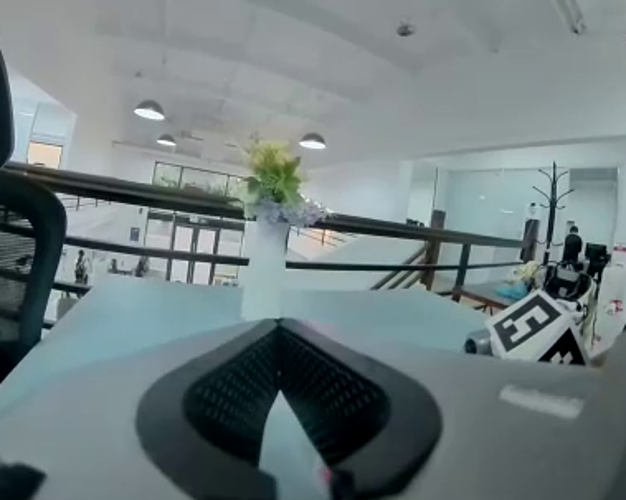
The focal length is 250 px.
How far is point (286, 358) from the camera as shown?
10.7 centimetres

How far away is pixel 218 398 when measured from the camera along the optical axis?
7.3 cm

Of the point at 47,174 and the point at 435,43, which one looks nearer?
the point at 47,174

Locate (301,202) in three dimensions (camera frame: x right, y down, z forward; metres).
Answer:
(-0.021, -0.093, 0.482)

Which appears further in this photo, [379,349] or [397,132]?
[397,132]

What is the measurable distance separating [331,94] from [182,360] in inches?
207.74

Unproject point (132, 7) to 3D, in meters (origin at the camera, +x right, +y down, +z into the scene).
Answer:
(-2.472, -3.387, 1.897)

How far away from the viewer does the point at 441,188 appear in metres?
4.92

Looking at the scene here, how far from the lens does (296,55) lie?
3.34 m

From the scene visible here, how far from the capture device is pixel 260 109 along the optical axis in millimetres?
4782

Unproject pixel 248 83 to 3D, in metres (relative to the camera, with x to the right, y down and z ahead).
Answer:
(-1.186, -3.235, 4.032)

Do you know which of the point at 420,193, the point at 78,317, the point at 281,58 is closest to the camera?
the point at 78,317

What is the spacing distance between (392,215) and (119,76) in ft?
19.69

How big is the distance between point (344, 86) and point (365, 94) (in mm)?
531

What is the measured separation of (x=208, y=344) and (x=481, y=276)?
199.47 inches

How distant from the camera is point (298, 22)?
102.43 inches

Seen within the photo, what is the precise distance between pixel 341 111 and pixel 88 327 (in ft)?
19.03

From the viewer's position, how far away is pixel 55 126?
2656 mm

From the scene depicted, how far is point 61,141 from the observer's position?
111.96 inches

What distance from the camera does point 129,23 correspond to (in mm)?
2175

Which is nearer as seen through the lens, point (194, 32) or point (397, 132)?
point (194, 32)

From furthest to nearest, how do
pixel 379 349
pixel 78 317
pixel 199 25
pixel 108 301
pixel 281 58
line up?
pixel 281 58
pixel 199 25
pixel 108 301
pixel 78 317
pixel 379 349

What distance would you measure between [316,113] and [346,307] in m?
5.35
